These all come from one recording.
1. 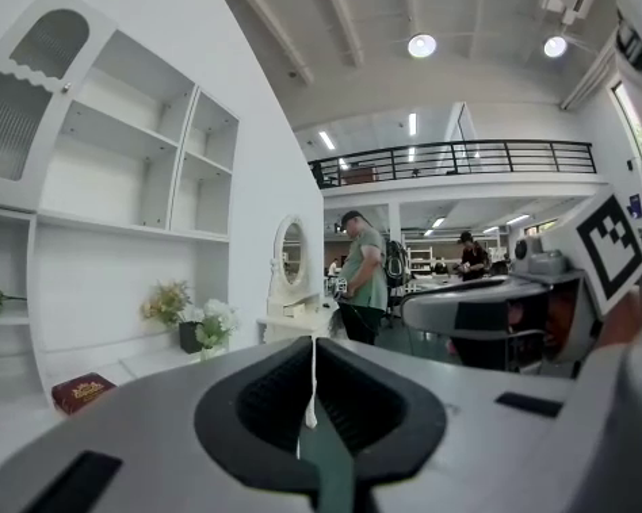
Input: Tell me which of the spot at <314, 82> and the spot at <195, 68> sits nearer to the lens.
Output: Of the spot at <314, 82> and the spot at <195, 68>, nearest the camera position is the spot at <195, 68>.
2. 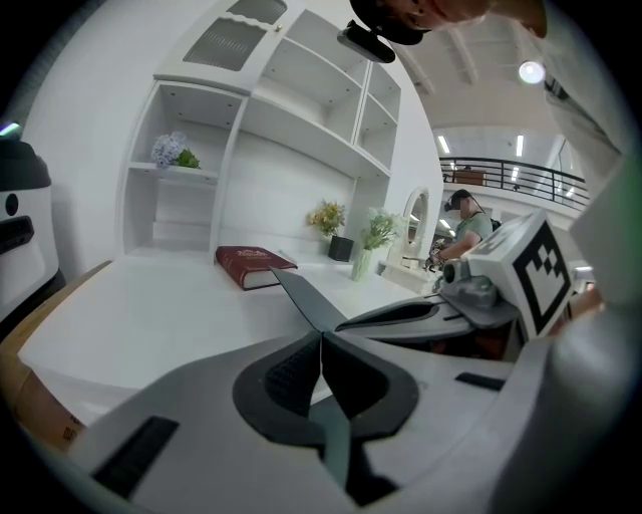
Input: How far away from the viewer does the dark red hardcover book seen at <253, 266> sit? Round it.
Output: The dark red hardcover book seen at <253, 266> appears at a camera distance of 1 foot.
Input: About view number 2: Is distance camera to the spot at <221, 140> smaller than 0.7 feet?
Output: no
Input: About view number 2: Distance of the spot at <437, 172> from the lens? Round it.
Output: As far as I can tell, the spot at <437, 172> is 5 feet from the camera.
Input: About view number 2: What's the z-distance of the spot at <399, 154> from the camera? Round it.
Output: The distance between the camera and the spot at <399, 154> comes out to 3 feet.
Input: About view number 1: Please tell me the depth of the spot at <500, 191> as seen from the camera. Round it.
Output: Measured from the camera, the spot at <500, 191> is 11 feet away.
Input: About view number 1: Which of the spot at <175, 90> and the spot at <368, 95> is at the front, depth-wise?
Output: Of the spot at <175, 90> and the spot at <368, 95>, the one in front from the camera's view is the spot at <175, 90>.
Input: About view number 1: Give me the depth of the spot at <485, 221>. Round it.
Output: From the lens, the spot at <485, 221> is about 16 feet away.
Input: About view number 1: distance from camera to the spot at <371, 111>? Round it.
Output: In camera coordinates, the spot at <371, 111> has a depth of 14 feet.
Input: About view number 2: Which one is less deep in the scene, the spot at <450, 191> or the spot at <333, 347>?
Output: Comparing the spot at <450, 191> and the spot at <333, 347>, the smaller distance from the camera belongs to the spot at <333, 347>.
